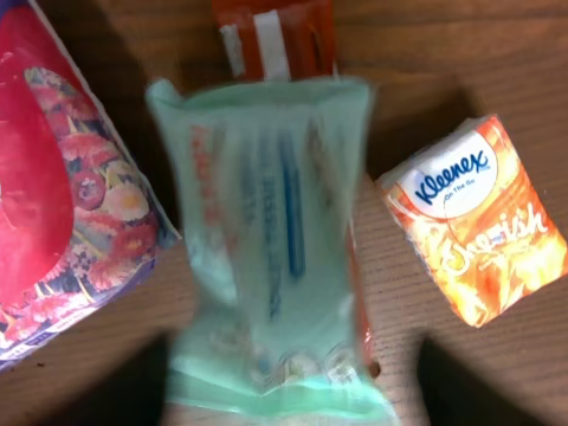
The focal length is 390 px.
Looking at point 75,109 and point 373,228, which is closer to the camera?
point 75,109

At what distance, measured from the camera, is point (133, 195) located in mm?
125

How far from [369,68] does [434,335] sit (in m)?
0.13

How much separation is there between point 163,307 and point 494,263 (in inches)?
5.72

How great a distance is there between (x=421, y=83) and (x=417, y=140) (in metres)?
0.03

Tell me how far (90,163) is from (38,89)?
0.087 ft

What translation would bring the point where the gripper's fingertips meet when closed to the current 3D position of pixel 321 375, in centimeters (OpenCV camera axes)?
(1.2, 2.4, 4.0)

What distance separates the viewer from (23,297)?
0.396 feet

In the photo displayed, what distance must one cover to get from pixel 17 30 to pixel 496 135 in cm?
16.6

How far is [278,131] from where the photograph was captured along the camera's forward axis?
0.419ft

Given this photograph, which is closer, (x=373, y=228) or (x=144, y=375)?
(x=144, y=375)

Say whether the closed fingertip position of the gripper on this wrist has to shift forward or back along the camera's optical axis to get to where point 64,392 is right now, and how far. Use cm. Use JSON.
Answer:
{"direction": "back", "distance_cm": 3.0}

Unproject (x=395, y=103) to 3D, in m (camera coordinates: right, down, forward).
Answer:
(0.050, -0.049, 0.170)

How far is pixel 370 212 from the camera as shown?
0.18 meters

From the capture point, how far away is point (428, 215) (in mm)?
147

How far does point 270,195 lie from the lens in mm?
125

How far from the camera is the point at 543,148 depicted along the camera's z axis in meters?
0.17

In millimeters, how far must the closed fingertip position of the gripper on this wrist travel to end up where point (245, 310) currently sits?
36

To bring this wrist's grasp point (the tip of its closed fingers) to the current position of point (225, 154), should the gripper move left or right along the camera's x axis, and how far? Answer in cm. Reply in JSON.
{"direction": "left", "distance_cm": 2.0}

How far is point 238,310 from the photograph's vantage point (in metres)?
0.13

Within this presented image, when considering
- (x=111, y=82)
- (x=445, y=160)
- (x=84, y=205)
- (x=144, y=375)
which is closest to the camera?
(x=144, y=375)

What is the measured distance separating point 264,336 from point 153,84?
0.12 metres

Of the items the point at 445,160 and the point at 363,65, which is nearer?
the point at 445,160

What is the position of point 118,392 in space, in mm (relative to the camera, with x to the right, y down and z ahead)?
(-37, 40, 85)

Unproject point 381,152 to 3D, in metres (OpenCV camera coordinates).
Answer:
(0.044, -0.028, 0.173)

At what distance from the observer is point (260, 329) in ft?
0.42

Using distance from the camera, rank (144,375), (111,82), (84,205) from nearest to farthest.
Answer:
1. (144,375)
2. (84,205)
3. (111,82)
